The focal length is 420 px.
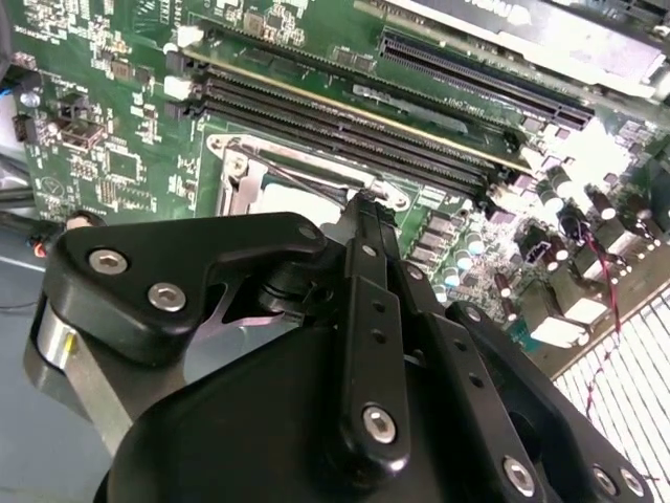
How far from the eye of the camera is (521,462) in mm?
66

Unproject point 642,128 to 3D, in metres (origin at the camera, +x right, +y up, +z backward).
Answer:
(0.131, 0.051, -0.174)

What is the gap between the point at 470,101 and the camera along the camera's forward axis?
0.569 feet

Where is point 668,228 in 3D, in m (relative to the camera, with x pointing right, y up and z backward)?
(0.151, 0.009, -0.185)

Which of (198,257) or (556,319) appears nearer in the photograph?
(198,257)

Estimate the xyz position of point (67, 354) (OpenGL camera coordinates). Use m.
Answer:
(-0.048, -0.019, -0.074)

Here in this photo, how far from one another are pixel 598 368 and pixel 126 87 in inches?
10.29

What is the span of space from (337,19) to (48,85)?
135 millimetres

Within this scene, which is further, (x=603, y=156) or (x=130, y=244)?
(x=603, y=156)

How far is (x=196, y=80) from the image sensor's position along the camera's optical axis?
0.549 feet

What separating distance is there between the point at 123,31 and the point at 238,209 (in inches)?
3.54

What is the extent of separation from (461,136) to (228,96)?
0.326 ft

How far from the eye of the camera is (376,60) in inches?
6.56

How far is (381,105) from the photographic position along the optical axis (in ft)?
0.515

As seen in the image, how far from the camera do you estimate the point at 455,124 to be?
16.4cm

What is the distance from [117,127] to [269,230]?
0.453 feet

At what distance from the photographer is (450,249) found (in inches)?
8.88

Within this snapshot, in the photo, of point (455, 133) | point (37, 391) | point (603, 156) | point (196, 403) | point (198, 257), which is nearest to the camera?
point (196, 403)

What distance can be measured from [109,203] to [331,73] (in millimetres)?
145

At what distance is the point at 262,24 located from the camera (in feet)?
0.528

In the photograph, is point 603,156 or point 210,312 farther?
point 603,156

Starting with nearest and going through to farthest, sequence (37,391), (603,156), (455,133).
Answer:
(455,133)
(603,156)
(37,391)

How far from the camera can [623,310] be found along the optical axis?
0.650ft
